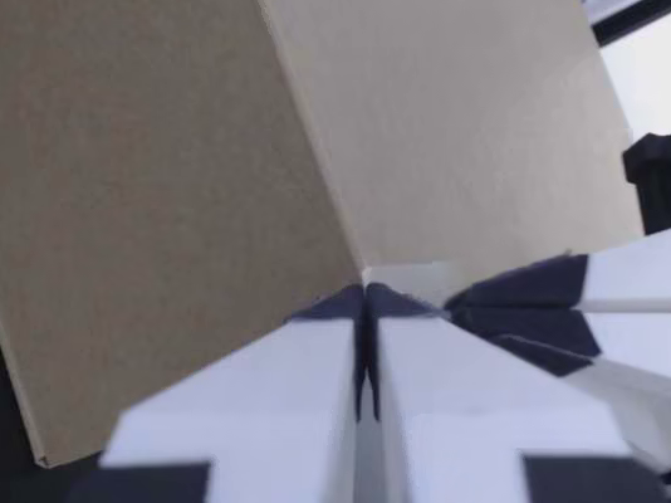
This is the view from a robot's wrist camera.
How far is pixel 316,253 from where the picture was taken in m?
It's 0.169 meters away.
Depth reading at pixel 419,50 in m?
Close to 0.237 meters.
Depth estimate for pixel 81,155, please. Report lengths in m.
It's 0.201 meters away.
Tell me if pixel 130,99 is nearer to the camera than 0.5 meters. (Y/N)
Y
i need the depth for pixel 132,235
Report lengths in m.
Estimated at 0.195 meters.
